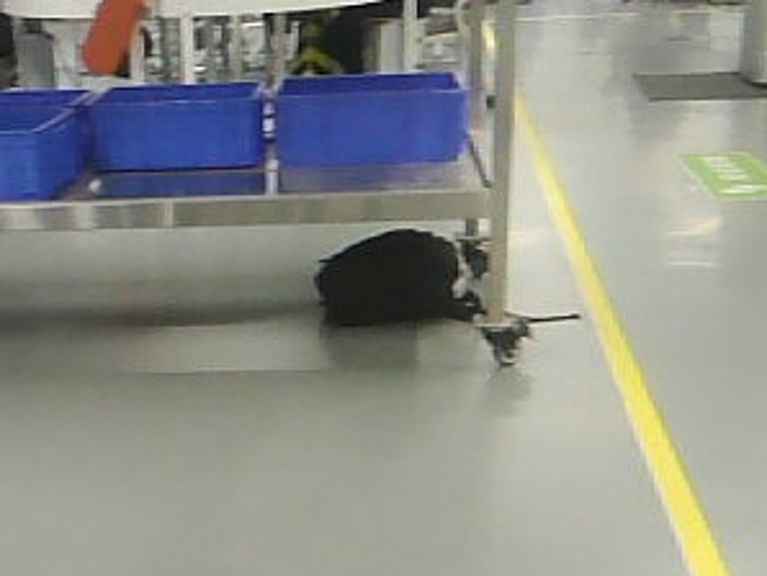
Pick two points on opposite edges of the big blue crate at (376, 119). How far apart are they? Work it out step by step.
Actual span ~ 43.0 cm
Endpoints: (275, 123), (466, 116)
Span in pixels = sqrt((466 - 275)**2 + (123 - 116)**2) = 191 px
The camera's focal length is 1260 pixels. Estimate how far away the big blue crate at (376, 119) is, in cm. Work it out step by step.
Distance = focal length * actual span / span in pixels = 1260 * 43.0 / 191 = 283.7 cm
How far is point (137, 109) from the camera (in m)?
2.93
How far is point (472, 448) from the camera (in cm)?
231.0
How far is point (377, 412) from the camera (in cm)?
247.7
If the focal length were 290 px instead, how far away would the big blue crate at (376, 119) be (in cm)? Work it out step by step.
Distance = focal length * actual span / span in pixels = 290 * 43.0 / 191 = 65.3 cm
